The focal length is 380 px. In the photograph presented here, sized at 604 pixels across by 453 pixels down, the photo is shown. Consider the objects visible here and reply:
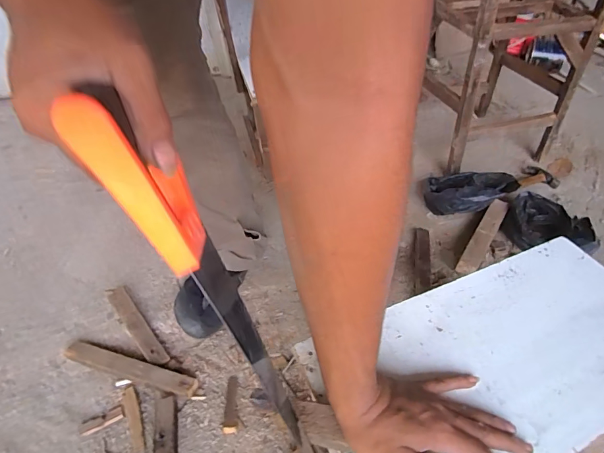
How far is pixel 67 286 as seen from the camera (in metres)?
0.83

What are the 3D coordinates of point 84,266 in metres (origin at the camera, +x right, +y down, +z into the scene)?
(-0.445, 0.092, 0.871)

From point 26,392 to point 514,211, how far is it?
101.3 cm

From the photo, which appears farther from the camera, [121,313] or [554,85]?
[554,85]

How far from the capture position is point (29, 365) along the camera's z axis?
699 millimetres

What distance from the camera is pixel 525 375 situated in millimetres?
352

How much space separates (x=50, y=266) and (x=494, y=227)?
98.0 centimetres

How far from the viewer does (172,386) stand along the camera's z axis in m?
0.63

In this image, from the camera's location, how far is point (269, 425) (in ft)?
1.93

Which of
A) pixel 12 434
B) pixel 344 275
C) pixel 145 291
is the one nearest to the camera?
pixel 344 275

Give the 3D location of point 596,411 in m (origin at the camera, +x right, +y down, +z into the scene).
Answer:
(0.289, 0.181, 0.315)

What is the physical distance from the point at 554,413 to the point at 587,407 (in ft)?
0.12

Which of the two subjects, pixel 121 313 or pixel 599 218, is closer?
pixel 121 313

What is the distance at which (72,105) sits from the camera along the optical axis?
7.89 inches

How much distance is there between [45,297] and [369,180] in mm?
849

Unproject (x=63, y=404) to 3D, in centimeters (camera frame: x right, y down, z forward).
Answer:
(-37.6, 29.2, 64.5)

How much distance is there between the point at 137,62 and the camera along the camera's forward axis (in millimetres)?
235

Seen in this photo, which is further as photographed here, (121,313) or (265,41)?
(121,313)

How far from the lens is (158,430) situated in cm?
57.5

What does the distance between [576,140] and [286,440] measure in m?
1.20

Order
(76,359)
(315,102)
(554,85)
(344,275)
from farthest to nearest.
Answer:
(554,85) > (76,359) > (344,275) > (315,102)

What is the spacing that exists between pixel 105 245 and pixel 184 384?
415mm

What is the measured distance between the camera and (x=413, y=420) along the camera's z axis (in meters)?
0.28
